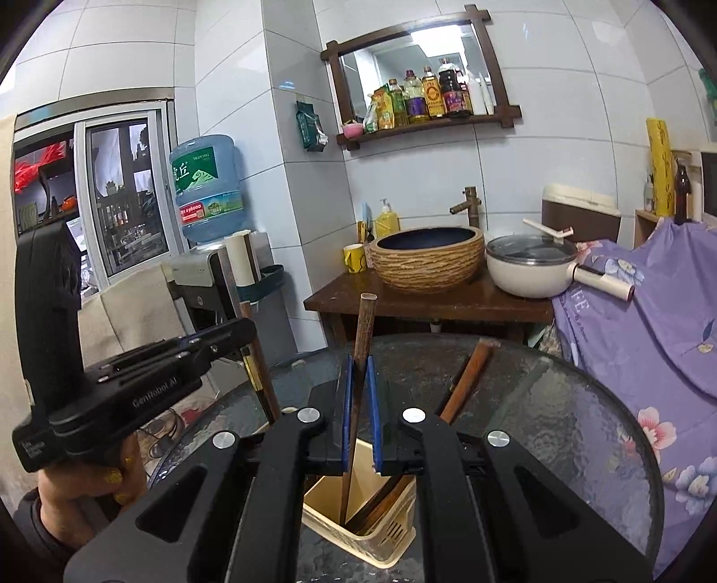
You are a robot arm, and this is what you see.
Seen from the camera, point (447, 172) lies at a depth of 987 mm.
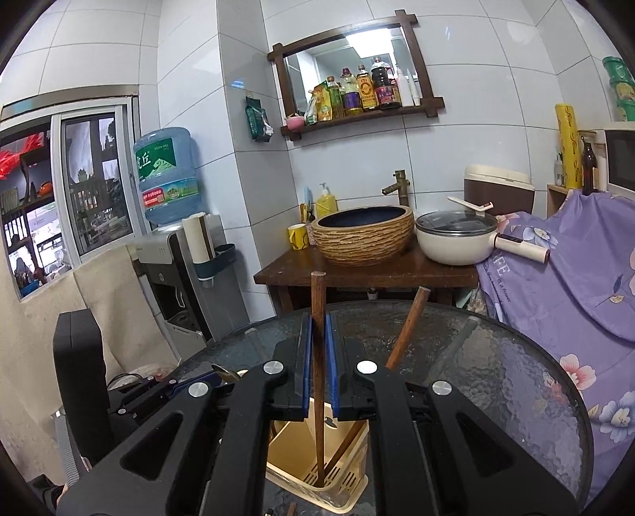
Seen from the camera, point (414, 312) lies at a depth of 128 mm.
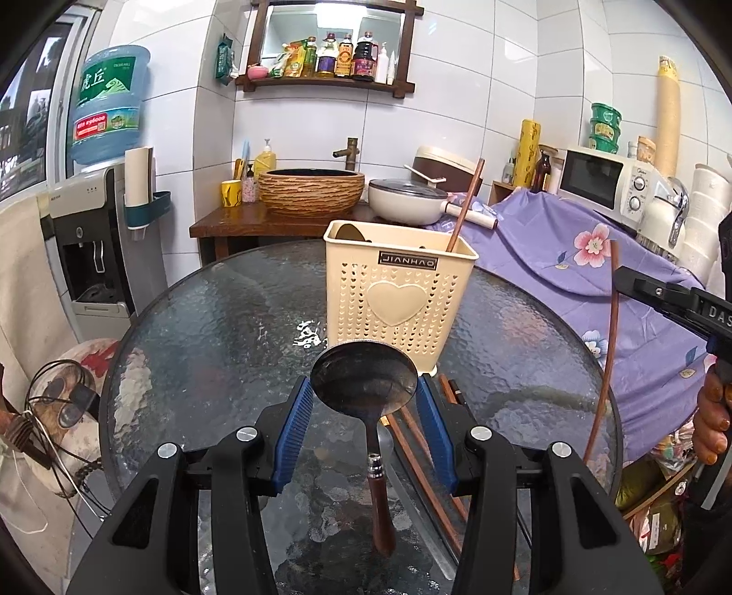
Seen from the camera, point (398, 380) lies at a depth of 121 mm.
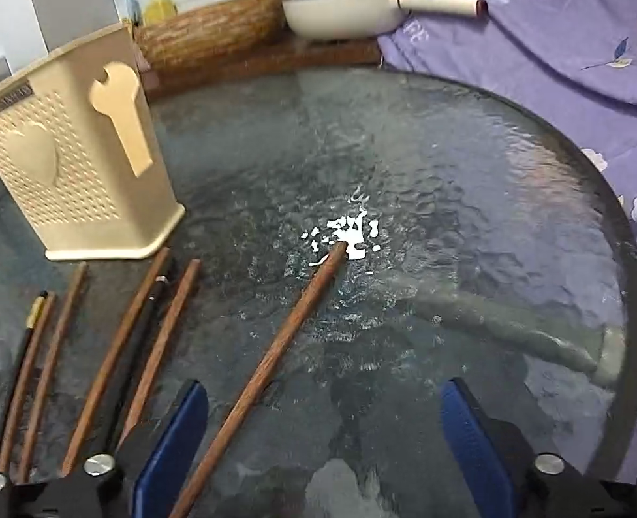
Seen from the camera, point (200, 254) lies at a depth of 260 mm.
